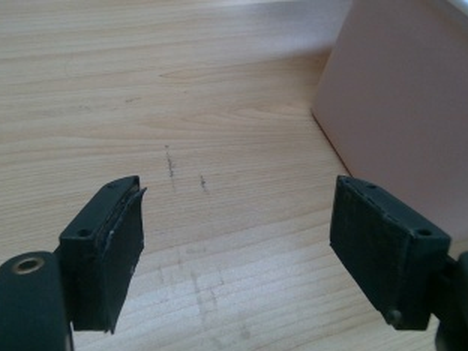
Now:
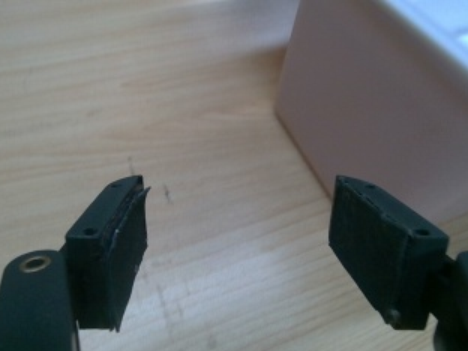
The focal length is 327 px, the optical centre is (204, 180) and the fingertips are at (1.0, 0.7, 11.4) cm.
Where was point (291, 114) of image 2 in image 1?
[328, 116]
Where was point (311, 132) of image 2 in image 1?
[350, 133]
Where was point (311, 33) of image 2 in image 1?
[361, 33]
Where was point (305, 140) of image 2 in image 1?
[342, 141]
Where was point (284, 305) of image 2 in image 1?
[318, 302]
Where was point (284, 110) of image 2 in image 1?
[320, 111]
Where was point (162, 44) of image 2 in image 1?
[201, 40]
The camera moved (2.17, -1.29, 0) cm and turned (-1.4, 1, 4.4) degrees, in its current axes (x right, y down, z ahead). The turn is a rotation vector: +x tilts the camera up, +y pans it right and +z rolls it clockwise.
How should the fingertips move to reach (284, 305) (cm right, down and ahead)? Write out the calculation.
Same point in image 1: (318, 302)
Lens distortion: small
Corrected for the turn = (318, 302) rotated by (1.4, -1, -4.4) degrees = (319, 284)
Shift in x = 319 - 284 = 35 px
Pixels from centre = 319 - 204 = 115 px
Depth = (focal length * move right - pixels from centre * move ahead) / shift = (327 * 2.17 - 115 * 0) / 35 = (709.59 - 0) / 35 = 709.59 / 35 = 20.3 cm
Right of the camera = (x - centre x) * depth / focal length = (284 - 204) * 20.3 / 327 = 5.0 cm
Down from the camera = (y - centre y) * depth / focal length = (305 - 180) * 20.3 / 327 = 7.8 cm
Offset = (right, down, depth) - fingertips = (5.0, 7.8, 20.3) - (1.0, 0.7, 11.4) = (4.0, 7.1, 8.9) cm
Is that point where the fingertips would close? no
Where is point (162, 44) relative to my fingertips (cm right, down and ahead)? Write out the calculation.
Same point in image 1: (201, 40)
Lens distortion: small
Corrected for the turn = (201, 40) rotated by (1.4, -1, -4.4) degrees = (184, 31)
Shift in x = 184 - 162 = 22 px
Pixels from centre = 184 - 204 = -20 px
Depth = (focal length * move right - pixels from centre * move ahead) / shift = (327 * 2.17 - (-20) * 0) / 22 = (709.59 - 0) / 22 = 709.59 / 22 = 32.3 cm
Right of the camera = (x - centre x) * depth / focal length = (162 - 204) * 32.3 / 327 = -4.1 cm
Down from the camera = (y - centre y) * depth / focal length = (44 - 180) * 32.3 / 327 = -13.4 cm
Offset = (right, down, depth) - fingertips = (-4.1, -13.4, 32.3) - (1.0, 0.7, 11.4) = (-5.1, -14.1, 20.9) cm
Is that point where the fingertips would close? no
